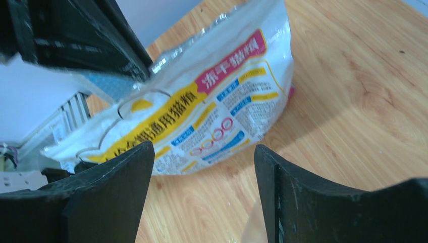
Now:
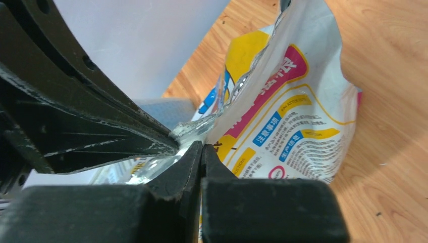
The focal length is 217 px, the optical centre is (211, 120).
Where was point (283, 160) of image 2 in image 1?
[233, 114]
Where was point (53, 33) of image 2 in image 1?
out of view
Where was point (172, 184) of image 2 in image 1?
on the gripper
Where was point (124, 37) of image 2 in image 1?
out of view
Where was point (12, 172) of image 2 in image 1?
moved
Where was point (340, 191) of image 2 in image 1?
hidden
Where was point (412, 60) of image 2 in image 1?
[327, 72]
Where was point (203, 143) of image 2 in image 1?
moved
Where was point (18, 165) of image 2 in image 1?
moved
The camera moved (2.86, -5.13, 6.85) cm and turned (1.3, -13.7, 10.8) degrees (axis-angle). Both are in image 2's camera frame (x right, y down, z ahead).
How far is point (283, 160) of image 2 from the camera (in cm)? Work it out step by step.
In image 1: (233, 114)
Lens distortion: small
Corrected for the turn = (233, 114) rotated by (-1.3, 13.7, -10.8) degrees = (286, 109)
Parallax in y = 109 - 160 = -51 px
Pixels from centre = 109 - 120 = -11 px
Depth = (focal length * move down - pixels from centre * move ahead) / parallax = (217 * (-5.13) - (-11) * 6.85) / (-51) = (-1113.21 - (-75.35)) / (-51) = -1037.86 / (-51) = 20.4 cm
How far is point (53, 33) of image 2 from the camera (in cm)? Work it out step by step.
In image 1: out of view, so can't triangulate
Depth by eye ≈ 9.6 cm
